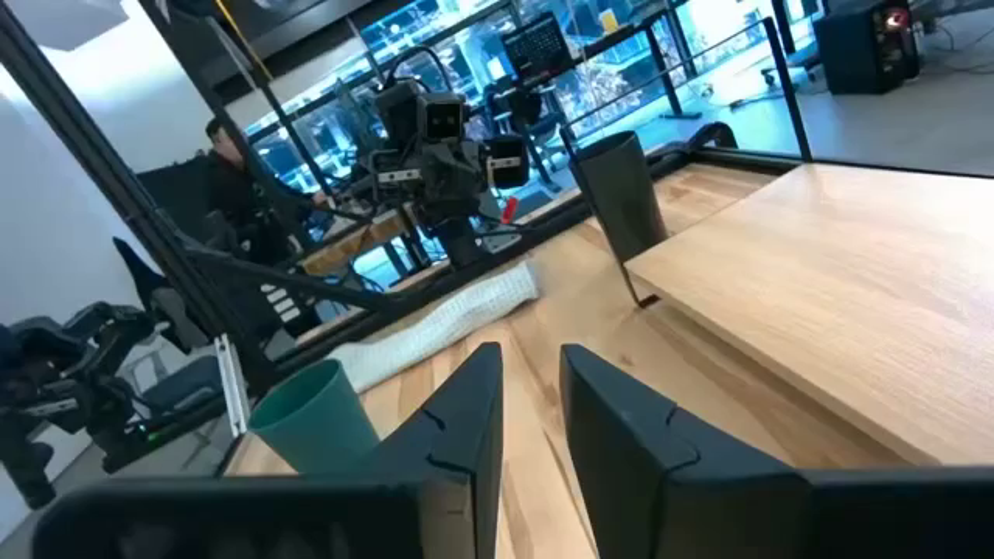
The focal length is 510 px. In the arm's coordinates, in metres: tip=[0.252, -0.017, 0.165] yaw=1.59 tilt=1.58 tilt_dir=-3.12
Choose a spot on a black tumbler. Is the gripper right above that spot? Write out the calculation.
Black tumbler: at (623, 196)
Spot straight below the gripper: below the image
Offset right in the image ≈ 0.089 m
Offset up in the image ≈ 0.422 m
Image right, in the arm's axes = (cos(yaw), sin(yaw)) = (cos(1.59), sin(1.59)) = (-0.019, 1.000)
Image up, in the arm's axes = (-sin(yaw), cos(yaw)) = (-1.000, -0.019)
Move = offset right · image right + offset up · image up = 0.089 · (-0.019, 1.000) + 0.422 · (-1.000, -0.019) = (-0.424, 0.081) m
Target = tip + move = (0.252, -0.017) + (-0.424, 0.081) = (-0.172, 0.064) m
Distance to move = √((-0.424)² + 0.081²) = 0.432 m
Lined up (within 0.02 m)? 0.432 ≥ 0.02, so no
